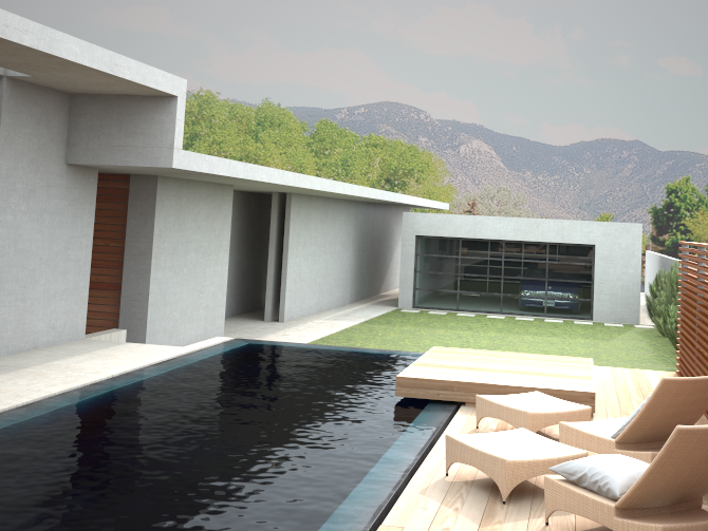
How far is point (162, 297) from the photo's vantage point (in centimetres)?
1554

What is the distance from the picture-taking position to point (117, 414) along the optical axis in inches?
341

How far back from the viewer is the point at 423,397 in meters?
9.72

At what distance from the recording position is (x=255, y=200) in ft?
78.0

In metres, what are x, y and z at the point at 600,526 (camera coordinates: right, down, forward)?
(1.54, 1.61, 5.99)

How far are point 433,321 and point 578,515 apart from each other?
17.9m

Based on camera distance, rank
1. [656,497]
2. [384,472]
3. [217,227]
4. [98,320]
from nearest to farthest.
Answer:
[656,497] < [384,472] < [98,320] < [217,227]

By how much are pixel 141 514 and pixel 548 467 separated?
265cm

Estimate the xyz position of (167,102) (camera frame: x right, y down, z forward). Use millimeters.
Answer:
(-2391, -2083, 11953)

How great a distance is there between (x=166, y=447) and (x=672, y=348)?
606 inches

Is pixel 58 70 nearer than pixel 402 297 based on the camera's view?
Yes

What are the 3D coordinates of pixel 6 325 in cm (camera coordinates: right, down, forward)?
(-409, 68, 1149)

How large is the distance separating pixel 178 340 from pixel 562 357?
7.20 metres

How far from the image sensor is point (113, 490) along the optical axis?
6.40 m

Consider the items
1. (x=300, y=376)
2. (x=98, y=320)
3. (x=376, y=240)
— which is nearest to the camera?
(x=300, y=376)

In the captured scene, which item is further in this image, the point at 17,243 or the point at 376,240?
the point at 376,240

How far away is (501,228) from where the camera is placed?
26602 mm

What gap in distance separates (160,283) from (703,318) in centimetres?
878

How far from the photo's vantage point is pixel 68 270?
499 inches

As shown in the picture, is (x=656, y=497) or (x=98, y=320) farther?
(x=98, y=320)

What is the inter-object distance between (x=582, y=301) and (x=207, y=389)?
18.1m

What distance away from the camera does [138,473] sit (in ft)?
22.4

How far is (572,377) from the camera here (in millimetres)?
10180
